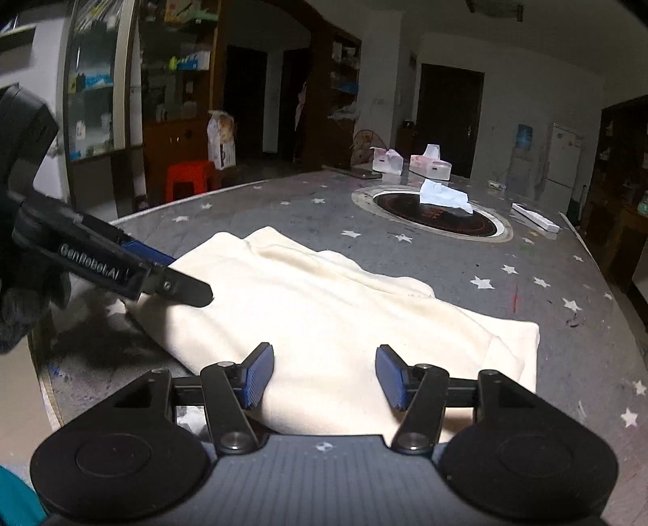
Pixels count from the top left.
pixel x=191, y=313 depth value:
0.17 m
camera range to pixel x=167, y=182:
1.82 m
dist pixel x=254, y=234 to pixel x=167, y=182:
1.94 m
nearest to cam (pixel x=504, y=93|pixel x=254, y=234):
pixel x=254, y=234
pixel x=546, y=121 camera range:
3.15 m
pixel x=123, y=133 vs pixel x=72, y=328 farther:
pixel x=123, y=133
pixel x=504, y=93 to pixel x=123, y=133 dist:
4.91 m
